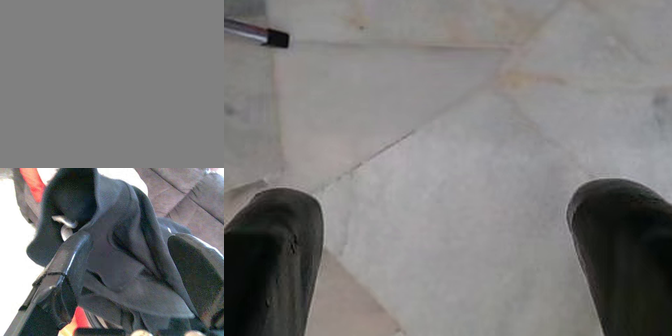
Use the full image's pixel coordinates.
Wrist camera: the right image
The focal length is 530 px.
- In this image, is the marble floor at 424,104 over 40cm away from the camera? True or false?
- true
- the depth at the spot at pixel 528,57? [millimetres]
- 695mm
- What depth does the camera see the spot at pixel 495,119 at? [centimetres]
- 70.2cm
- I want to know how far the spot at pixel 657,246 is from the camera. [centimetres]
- 7.6cm
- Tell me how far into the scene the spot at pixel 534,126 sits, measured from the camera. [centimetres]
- 69.3cm
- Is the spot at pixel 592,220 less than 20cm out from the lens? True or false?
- true
